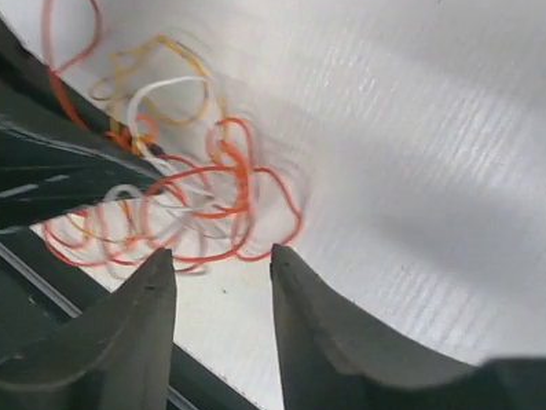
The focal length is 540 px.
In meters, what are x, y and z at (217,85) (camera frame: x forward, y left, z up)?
(0.249, 0.026, 0.056)

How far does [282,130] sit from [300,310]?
143mm

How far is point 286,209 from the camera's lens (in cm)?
24.1

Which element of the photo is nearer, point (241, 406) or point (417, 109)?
point (417, 109)

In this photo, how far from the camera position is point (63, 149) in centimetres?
19.9

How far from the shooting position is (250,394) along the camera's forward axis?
0.847 ft

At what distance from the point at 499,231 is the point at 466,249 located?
14 millimetres

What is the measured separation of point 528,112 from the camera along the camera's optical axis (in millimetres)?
198

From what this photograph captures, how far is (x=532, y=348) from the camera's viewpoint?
0.674 feet

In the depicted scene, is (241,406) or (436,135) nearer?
(436,135)

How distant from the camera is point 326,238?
23.5cm

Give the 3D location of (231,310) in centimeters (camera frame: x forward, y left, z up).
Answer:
(25.9, 2.0, -5.0)

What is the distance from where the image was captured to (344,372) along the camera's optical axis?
2.78 inches

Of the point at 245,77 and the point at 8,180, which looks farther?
the point at 245,77

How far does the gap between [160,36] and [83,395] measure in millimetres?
227

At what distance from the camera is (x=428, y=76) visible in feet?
0.692

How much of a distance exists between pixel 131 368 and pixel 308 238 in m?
0.153

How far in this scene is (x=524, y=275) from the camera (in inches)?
8.04

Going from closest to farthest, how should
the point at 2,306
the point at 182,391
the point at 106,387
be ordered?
the point at 106,387 → the point at 182,391 → the point at 2,306

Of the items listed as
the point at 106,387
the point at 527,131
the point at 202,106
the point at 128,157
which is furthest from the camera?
the point at 202,106

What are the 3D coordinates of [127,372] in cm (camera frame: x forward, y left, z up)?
(8.8, 2.4, -2.8)

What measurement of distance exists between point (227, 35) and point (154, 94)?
0.049 m

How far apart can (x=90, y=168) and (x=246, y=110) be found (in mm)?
75
